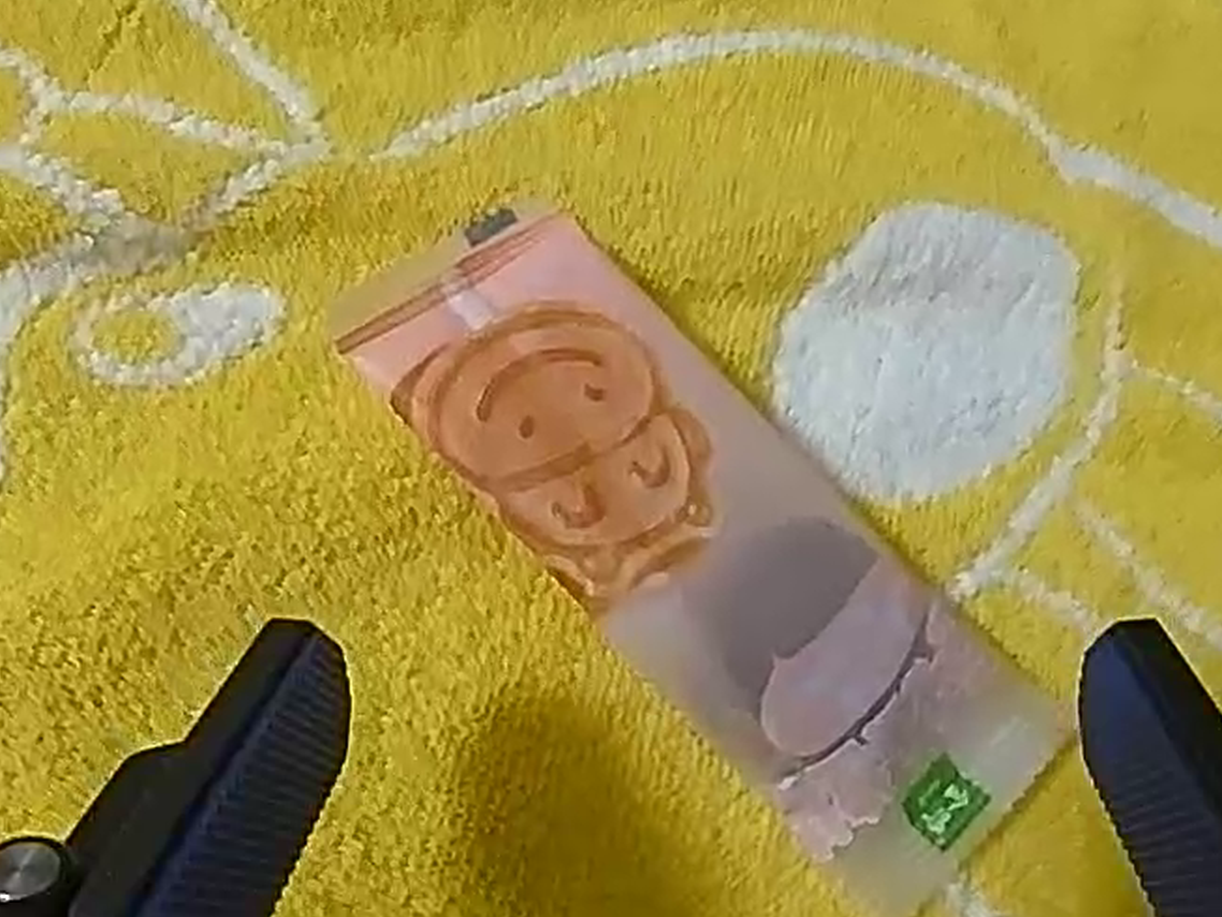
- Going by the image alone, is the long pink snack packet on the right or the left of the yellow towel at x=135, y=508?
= right
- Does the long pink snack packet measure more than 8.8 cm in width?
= no
